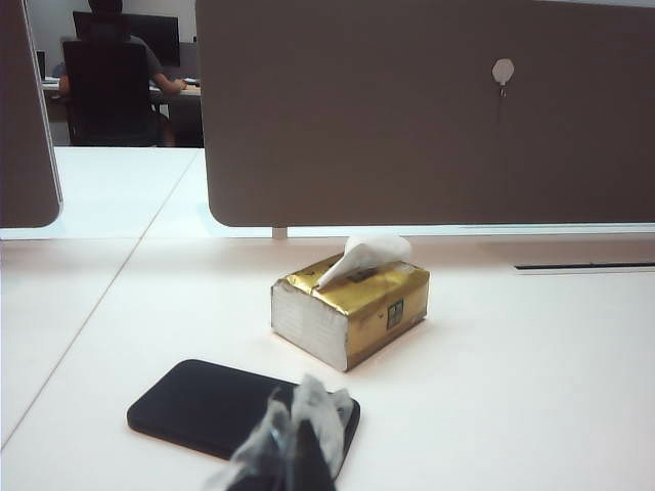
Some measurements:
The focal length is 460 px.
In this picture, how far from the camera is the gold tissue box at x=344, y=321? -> 39.4 cm
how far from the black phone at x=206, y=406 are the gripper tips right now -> 28.1 cm
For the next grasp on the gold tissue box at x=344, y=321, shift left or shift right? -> right
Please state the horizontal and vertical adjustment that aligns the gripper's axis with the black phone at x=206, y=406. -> 9.0 cm left / 19.5 cm down
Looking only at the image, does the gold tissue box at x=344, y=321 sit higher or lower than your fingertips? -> higher
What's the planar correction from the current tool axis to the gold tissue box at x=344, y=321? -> 1.4 cm right / 16.7 cm down
